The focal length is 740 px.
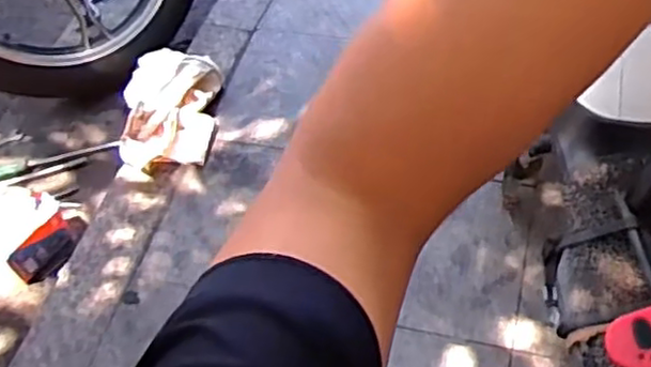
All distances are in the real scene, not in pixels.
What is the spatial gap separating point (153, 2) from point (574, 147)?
915 mm

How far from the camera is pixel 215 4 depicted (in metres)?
1.558

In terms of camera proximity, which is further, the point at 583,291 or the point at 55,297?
the point at 55,297

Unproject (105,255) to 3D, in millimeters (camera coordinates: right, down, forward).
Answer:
(-352, 115, 1205)

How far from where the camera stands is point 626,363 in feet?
2.179

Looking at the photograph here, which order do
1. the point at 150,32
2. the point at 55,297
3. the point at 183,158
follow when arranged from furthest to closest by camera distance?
the point at 150,32 → the point at 183,158 → the point at 55,297

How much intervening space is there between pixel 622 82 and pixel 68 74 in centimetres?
102.9

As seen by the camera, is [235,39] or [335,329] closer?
[335,329]

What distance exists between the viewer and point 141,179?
1.266m

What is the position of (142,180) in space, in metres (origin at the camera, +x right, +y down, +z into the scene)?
(-0.307, -0.005, 1.266)

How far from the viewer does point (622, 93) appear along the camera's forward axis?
810 millimetres

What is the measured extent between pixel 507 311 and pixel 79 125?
0.863m

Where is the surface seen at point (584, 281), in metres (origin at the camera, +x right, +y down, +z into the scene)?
(0.277, 0.105, 0.786)

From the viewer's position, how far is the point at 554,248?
0.829m

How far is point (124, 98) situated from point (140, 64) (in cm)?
7.7

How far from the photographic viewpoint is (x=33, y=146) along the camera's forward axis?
54.83 inches

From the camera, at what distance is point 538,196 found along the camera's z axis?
1.184m

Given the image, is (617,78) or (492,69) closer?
(492,69)

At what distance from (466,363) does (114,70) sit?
2.819 ft

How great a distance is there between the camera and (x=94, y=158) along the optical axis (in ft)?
4.412

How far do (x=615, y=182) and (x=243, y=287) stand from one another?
2.210ft

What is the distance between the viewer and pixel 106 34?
4.911 ft

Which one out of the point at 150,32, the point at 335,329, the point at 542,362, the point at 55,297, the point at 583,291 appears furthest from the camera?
the point at 150,32
